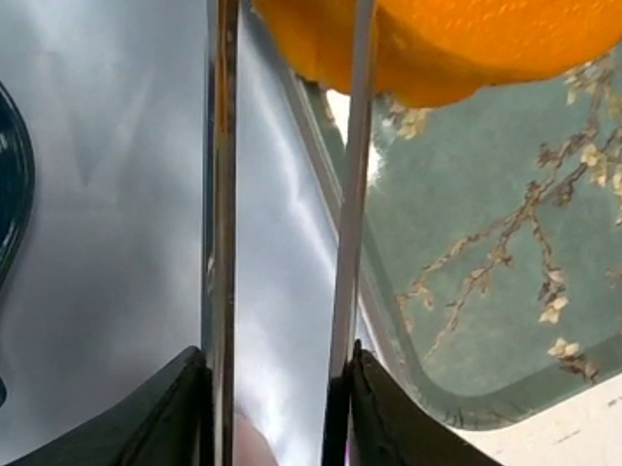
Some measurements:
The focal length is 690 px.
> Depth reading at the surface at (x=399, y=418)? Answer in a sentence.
The camera is separated from the surface at (x=399, y=418) by 10.0 cm.
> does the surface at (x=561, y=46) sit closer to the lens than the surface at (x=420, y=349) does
yes
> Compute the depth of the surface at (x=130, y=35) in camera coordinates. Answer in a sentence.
In this image, the depth of the surface at (x=130, y=35) is roughly 26.6 cm.
